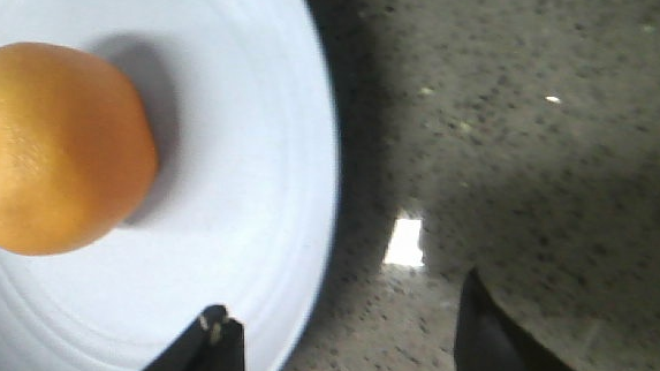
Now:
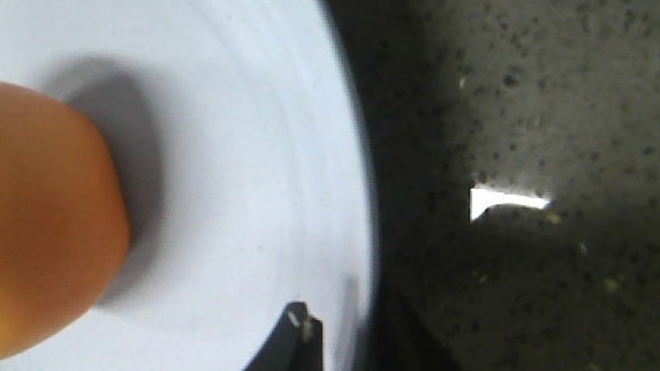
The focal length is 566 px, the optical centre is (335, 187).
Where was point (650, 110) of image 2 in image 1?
[479, 15]
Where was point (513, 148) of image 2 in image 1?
[403, 52]
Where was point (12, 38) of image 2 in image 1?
[43, 27]
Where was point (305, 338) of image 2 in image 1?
on the gripper
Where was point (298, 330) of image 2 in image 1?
on the gripper
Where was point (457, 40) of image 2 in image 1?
out of view
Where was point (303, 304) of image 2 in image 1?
on the gripper
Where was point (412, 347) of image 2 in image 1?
on the gripper
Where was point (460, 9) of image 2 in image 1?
out of view
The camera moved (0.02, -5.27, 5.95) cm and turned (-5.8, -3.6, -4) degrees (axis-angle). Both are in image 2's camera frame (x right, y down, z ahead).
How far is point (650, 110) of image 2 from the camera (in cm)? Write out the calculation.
Match in image 1: (479, 15)
Lens distortion: small
Corrected for the turn = (479, 15) rotated by (5.8, 3.6, 4) degrees = (538, -41)
Parallax in y = -41 - 110 = -151 px
Pixels from centre = -41 - 187 = -228 px
Depth = (focal length × move down - pixels from centre × move ahead) / parallax = (566 × (-5.27) - (-228) × 5.95) / (-151) = (-2982.82 - (-1356.6)) / (-151) = -1626.22 / (-151) = 10.8 cm
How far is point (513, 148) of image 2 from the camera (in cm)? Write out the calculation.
Match in image 1: (403, 52)
Lens distortion: small
Corrected for the turn = (403, 52) rotated by (5.8, 3.6, 4) degrees = (454, -5)
Parallax in y = -5 - 148 = -153 px
Pixels from centre = -5 - 187 = -192 px
Depth = (focal length × move down - pixels from centre × move ahead) / parallax = (566 × (-5.27) - (-192) × 5.95) / (-153) = (-2982.82 - (-1142.4)) / (-153) = -1840.42 / (-153) = 12.0 cm
